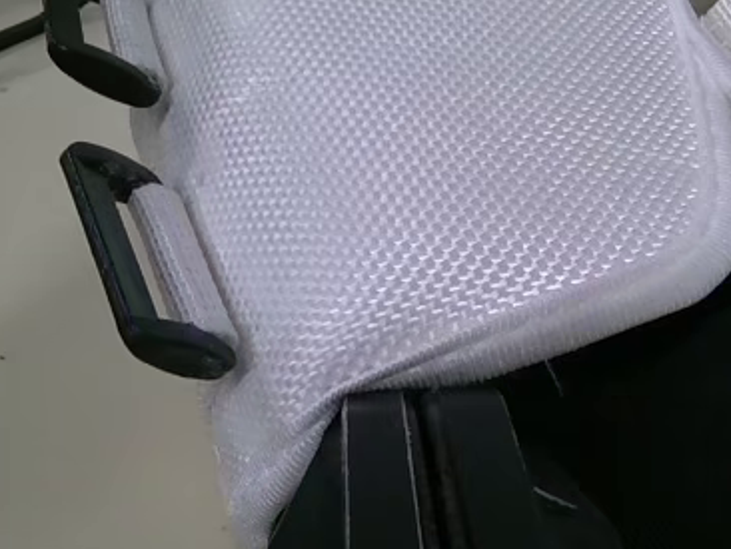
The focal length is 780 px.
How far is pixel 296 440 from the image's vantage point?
8.9cm

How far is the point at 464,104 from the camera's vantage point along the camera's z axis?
10.3cm

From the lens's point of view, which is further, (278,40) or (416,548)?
(278,40)

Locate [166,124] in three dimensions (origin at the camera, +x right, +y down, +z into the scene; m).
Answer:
(-0.030, -0.023, 0.121)

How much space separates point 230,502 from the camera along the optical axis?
0.318ft

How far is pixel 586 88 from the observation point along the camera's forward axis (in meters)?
0.104

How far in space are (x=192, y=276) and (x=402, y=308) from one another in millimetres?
30

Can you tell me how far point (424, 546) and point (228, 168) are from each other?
6.4 cm

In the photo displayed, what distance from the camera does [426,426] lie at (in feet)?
0.252

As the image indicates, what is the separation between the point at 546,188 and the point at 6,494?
0.099 meters

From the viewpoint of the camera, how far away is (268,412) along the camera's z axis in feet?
0.305

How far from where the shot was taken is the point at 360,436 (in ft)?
0.247

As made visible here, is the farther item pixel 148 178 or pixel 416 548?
pixel 148 178

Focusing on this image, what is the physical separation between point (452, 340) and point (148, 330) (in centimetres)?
3.4

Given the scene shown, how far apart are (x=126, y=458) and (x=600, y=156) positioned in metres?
0.088

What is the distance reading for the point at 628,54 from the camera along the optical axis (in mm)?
108

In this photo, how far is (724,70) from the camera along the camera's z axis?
0.379 ft

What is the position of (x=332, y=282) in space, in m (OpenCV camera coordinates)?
(-0.004, 0.001, 0.092)

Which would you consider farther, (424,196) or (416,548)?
(424,196)

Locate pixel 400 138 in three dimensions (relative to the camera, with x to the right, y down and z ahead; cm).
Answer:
(0.4, -1.7, 10.1)

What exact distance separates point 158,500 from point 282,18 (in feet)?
0.250
